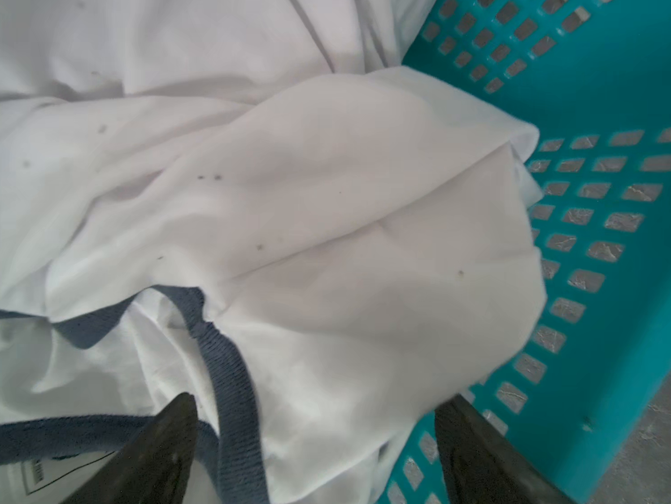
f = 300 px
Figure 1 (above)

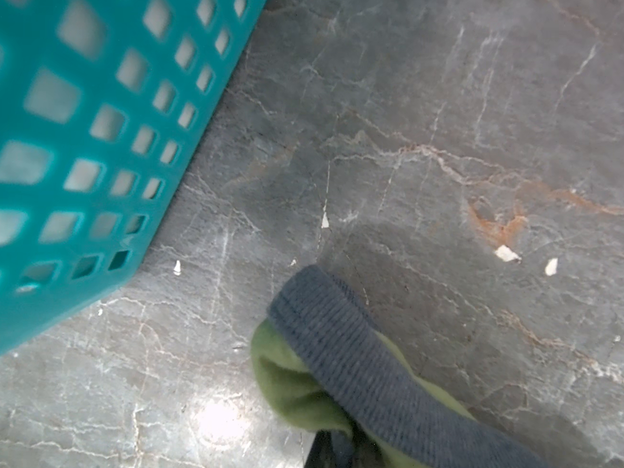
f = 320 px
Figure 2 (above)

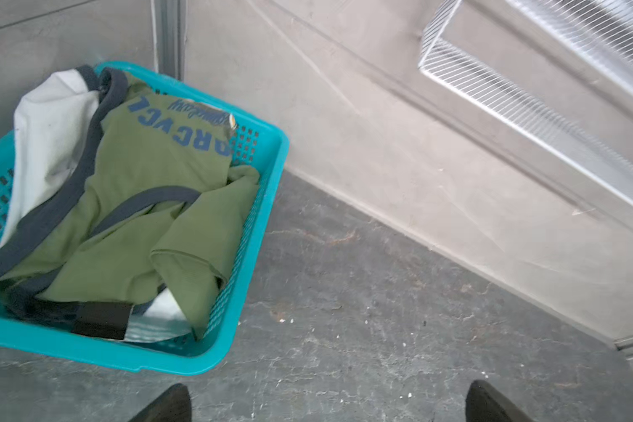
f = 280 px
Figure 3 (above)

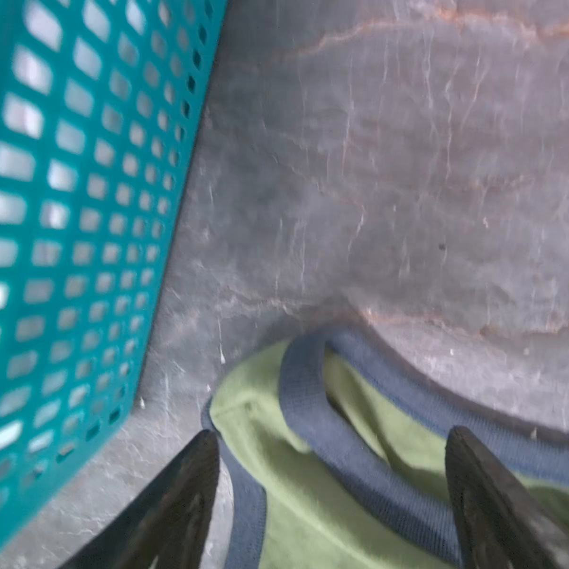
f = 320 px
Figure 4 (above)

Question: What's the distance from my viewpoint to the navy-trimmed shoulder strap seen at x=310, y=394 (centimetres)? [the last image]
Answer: 13.3

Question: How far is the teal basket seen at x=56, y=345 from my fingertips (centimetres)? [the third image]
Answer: 23.3

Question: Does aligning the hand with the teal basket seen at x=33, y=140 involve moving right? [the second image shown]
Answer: no

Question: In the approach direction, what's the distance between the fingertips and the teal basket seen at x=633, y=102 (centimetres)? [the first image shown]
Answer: 5.3

